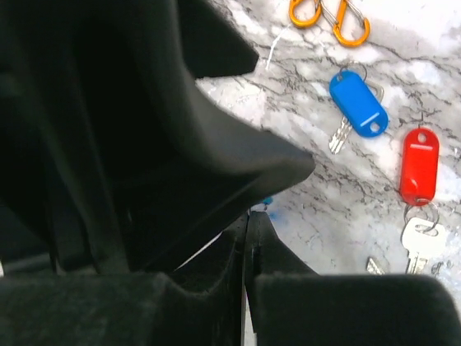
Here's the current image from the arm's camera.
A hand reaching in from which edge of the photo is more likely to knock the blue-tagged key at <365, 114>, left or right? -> Right
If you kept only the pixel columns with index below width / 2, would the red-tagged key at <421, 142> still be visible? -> No
